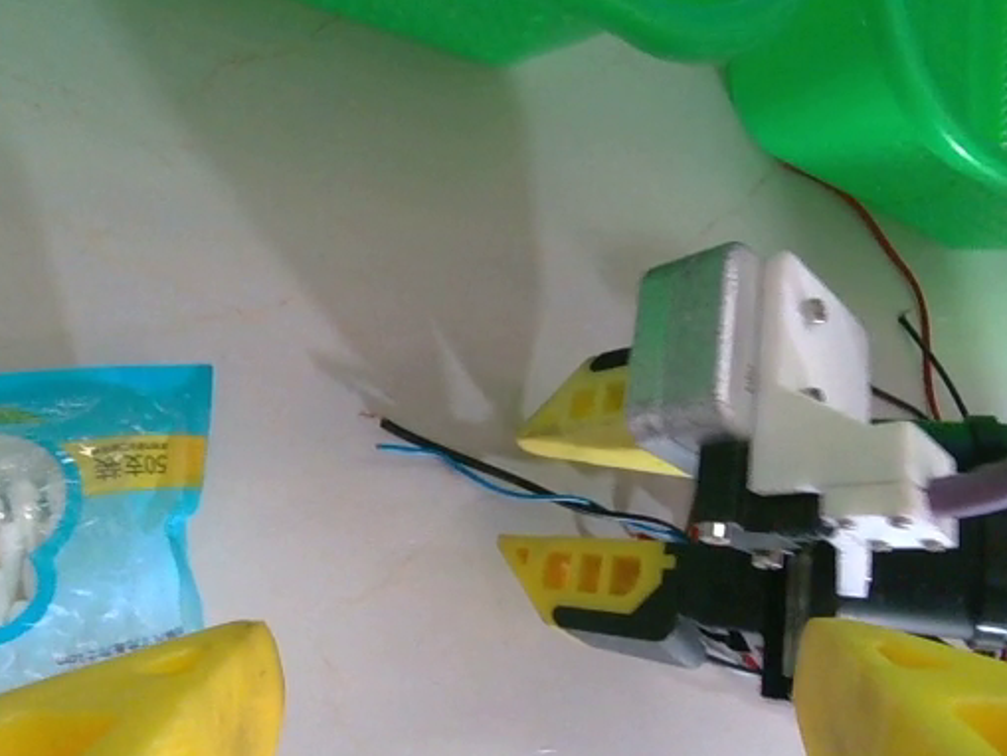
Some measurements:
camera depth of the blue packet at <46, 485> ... 18 cm
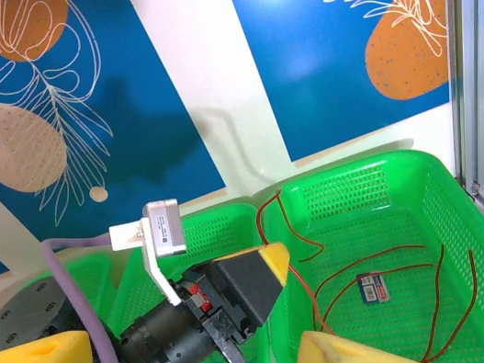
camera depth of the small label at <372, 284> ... 53 cm
